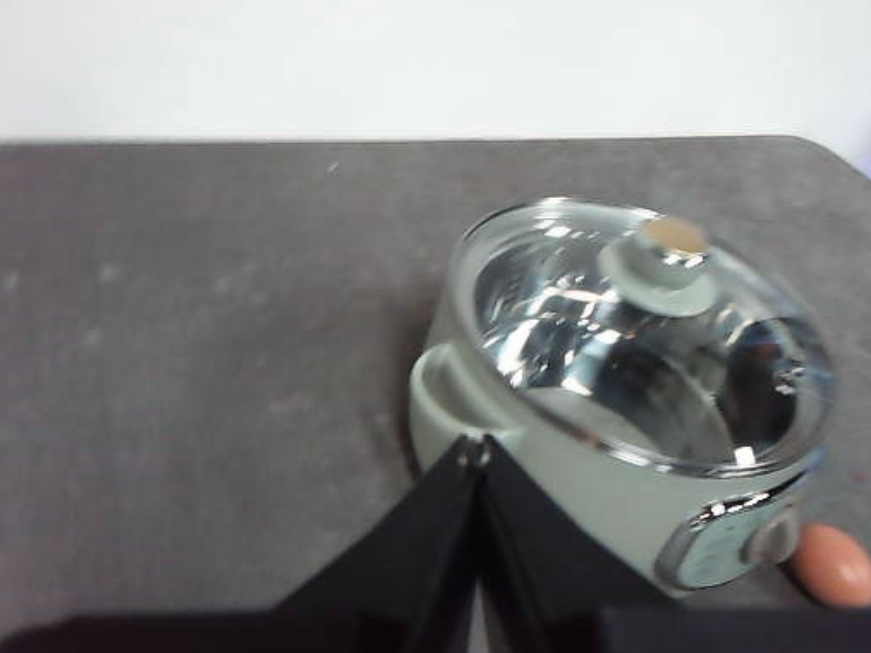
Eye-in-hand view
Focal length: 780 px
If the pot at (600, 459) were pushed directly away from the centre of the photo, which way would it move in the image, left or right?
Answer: Right.
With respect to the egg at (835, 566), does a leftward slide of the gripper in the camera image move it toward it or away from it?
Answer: Away from it.
